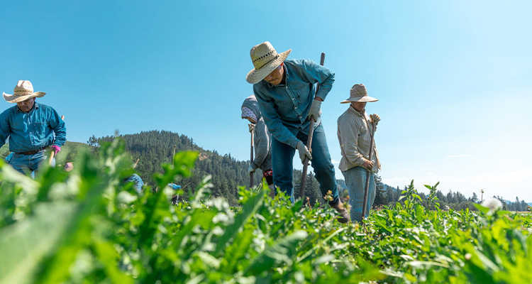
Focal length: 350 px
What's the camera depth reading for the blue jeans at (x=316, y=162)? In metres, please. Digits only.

2.73

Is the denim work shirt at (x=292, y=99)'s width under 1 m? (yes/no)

yes

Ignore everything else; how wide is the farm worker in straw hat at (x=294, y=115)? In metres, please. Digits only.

0.59

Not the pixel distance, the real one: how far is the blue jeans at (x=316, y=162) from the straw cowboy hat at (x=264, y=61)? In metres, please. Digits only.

0.86

